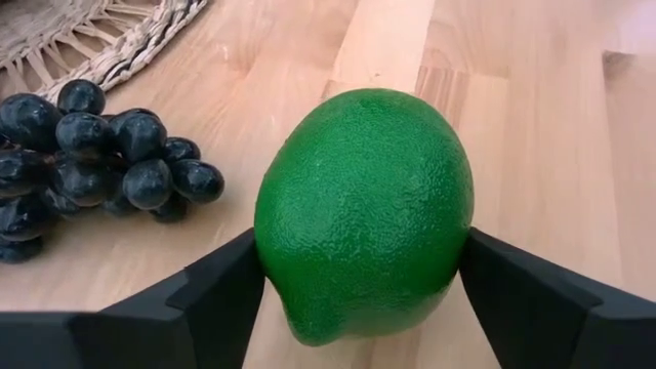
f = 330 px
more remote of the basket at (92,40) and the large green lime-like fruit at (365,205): basket
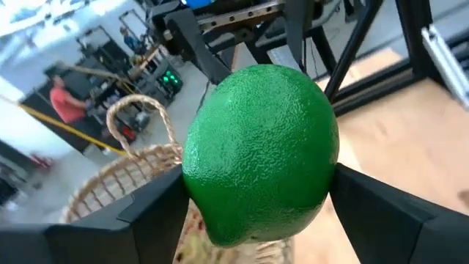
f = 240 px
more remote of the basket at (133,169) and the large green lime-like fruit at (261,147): basket
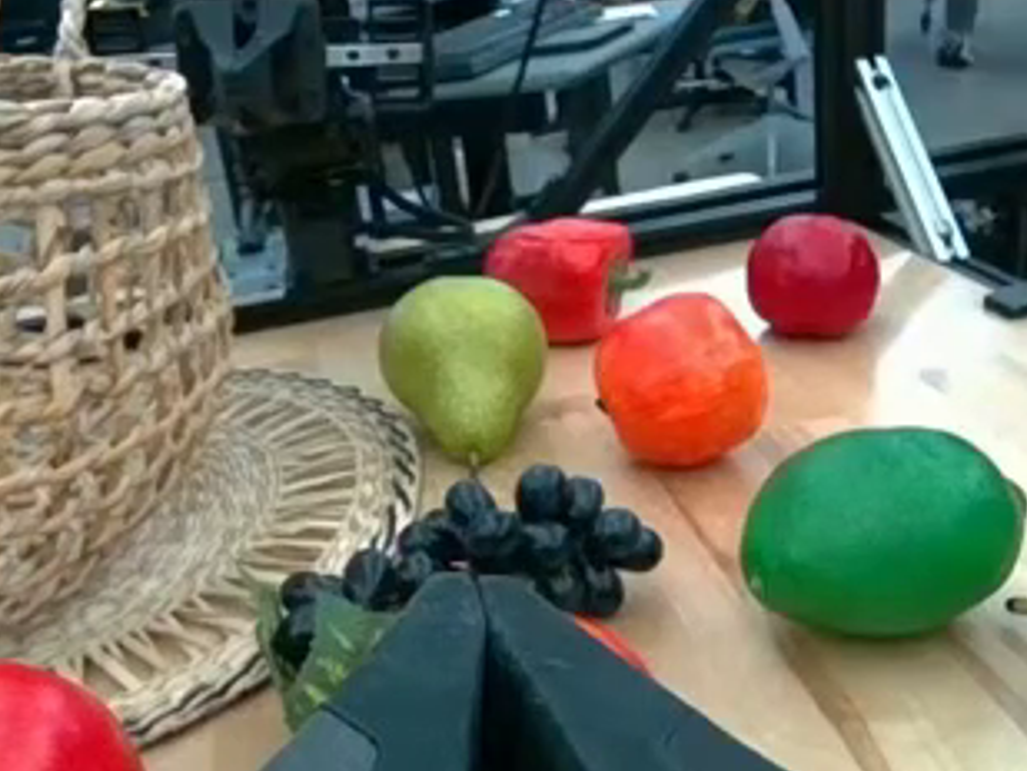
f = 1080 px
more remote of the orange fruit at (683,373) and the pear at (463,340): pear
